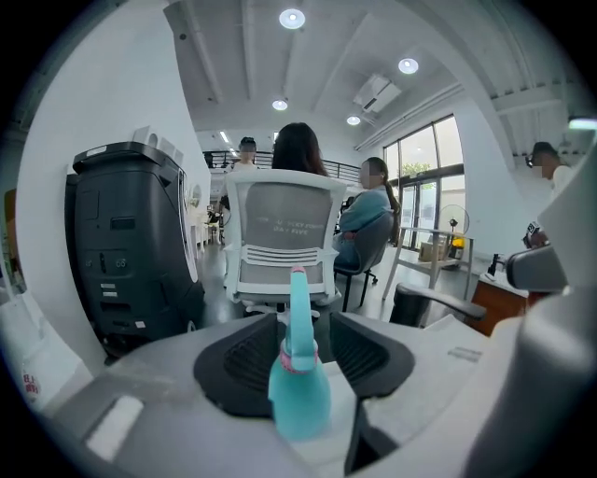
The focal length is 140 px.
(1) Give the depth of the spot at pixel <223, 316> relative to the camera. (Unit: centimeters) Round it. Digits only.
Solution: 84
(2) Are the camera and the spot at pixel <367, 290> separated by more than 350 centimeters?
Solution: No
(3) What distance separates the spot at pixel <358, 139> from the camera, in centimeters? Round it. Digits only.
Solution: 474
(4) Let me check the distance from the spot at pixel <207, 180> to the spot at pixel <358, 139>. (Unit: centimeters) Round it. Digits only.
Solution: 567
